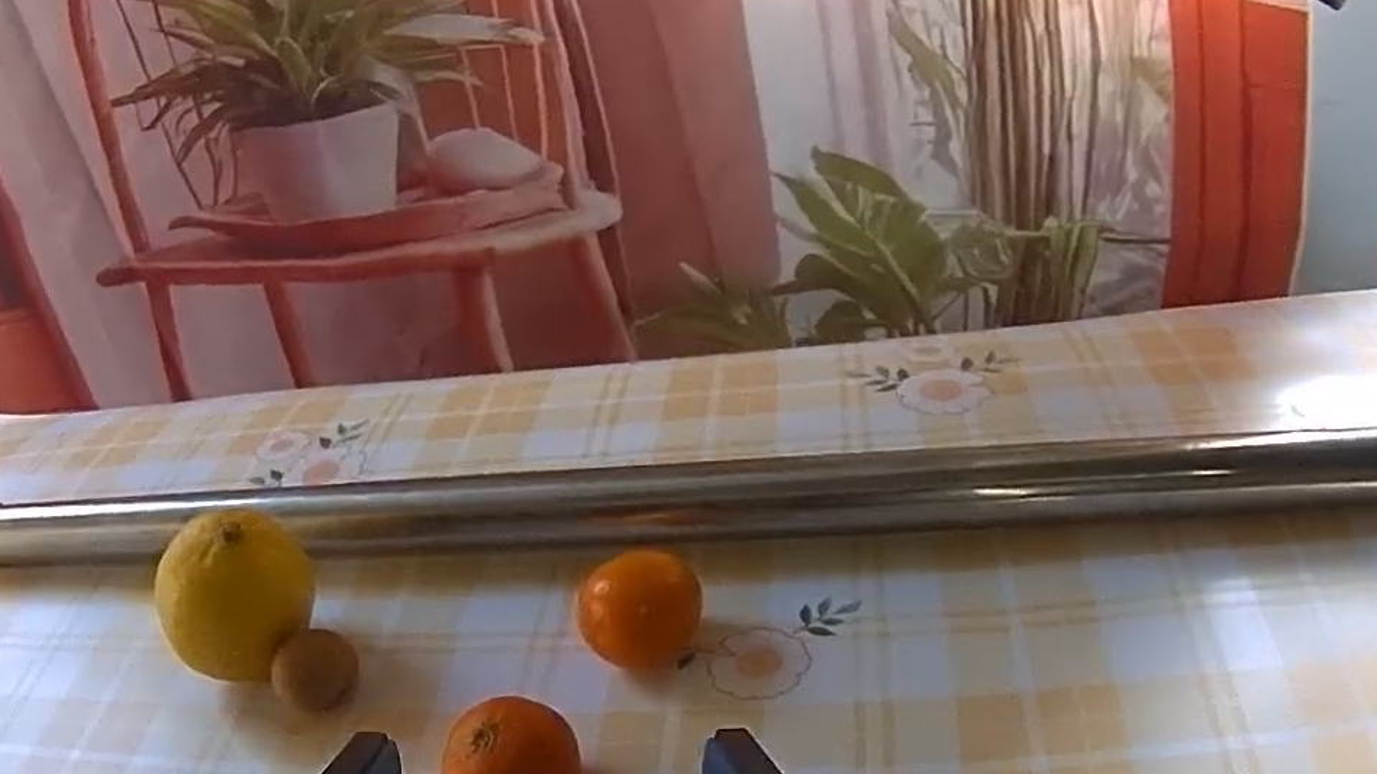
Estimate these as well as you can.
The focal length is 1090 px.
| the lemon located at (234, 576) breadth | 0.050 m |
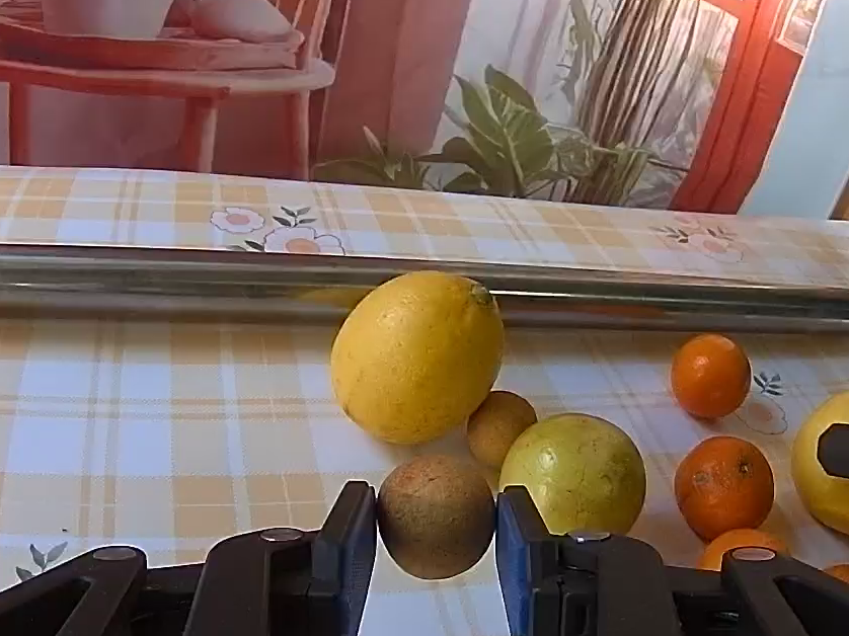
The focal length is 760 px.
| the big lemon located at (419, 346) breadth | 0.053 m |
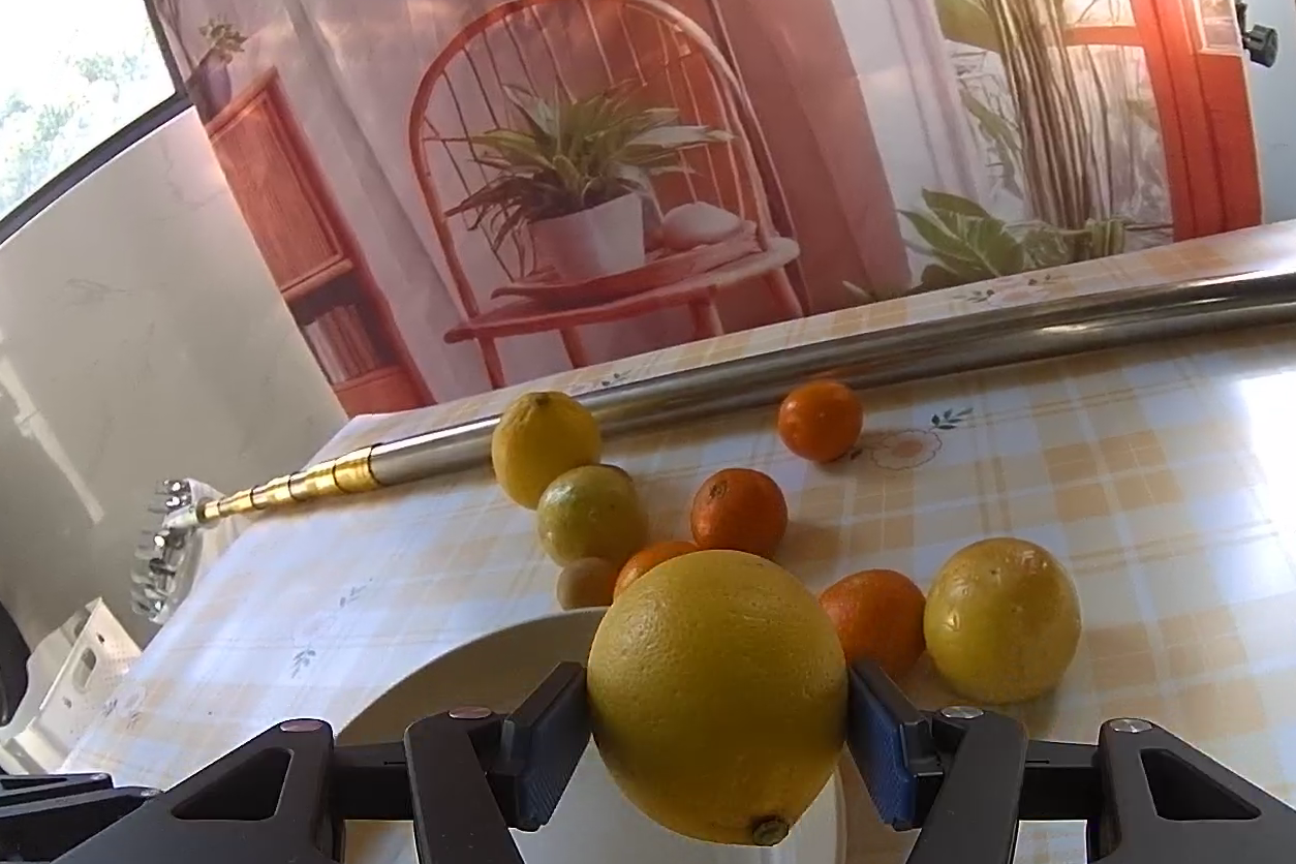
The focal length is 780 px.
| the yellow fruit located at (714, 671) breadth | 0.043 m |
